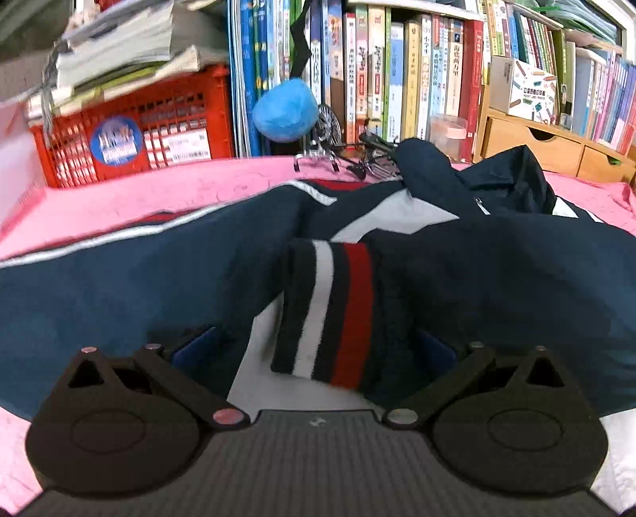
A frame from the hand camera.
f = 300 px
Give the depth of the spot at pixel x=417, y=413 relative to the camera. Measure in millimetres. about 60 mm
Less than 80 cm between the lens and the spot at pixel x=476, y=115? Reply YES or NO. YES
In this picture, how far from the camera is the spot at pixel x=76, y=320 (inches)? about 5.9 in
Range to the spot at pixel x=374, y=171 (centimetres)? about 31.4 cm
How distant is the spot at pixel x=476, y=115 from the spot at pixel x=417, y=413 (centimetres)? about 43.7 cm
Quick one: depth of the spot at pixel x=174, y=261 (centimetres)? about 17.6 cm
